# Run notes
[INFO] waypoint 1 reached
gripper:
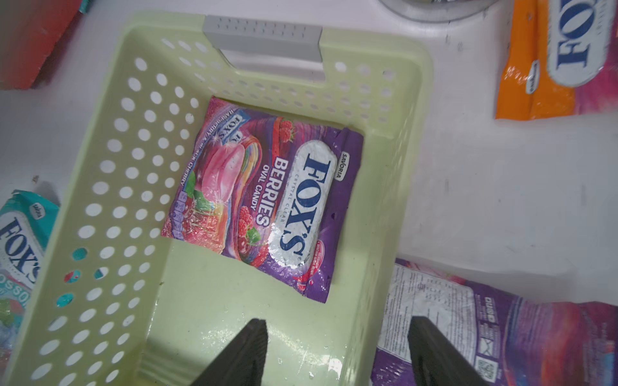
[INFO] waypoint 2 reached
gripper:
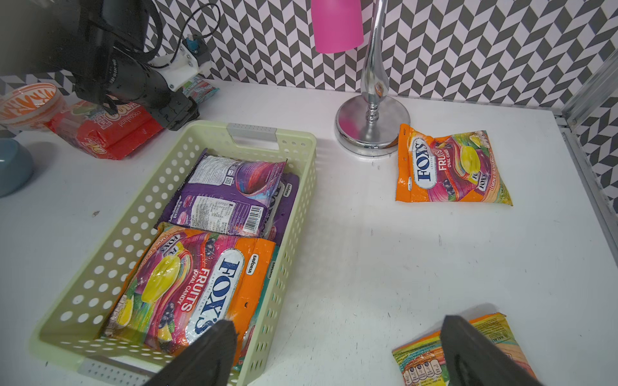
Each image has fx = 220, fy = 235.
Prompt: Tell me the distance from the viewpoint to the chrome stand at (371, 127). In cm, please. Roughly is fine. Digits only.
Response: 42

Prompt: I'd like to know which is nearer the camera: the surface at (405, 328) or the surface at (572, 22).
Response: surface at (405, 328)

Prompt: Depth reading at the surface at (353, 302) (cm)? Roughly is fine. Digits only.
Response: 28

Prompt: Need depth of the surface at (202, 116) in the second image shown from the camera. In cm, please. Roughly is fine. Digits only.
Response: 48

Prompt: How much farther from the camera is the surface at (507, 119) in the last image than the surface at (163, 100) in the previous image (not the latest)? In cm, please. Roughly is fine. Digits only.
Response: 27

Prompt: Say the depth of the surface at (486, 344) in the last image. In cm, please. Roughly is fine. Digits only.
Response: 7

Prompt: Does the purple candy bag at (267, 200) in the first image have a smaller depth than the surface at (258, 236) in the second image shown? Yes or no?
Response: yes

